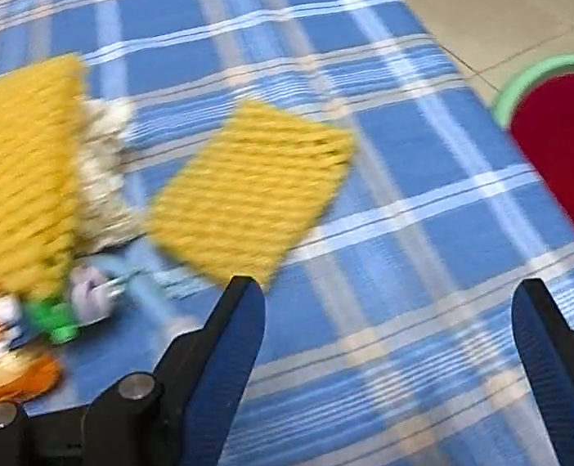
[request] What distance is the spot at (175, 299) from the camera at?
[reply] 19.2 cm.
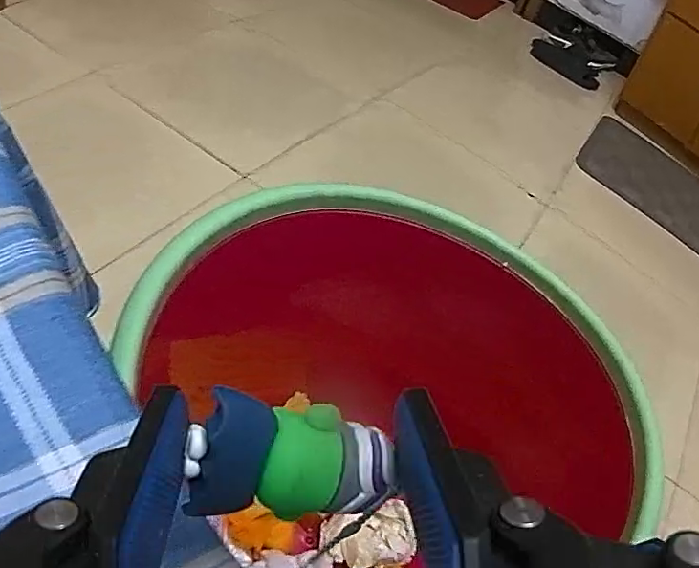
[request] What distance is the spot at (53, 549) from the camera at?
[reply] 6.7 cm.
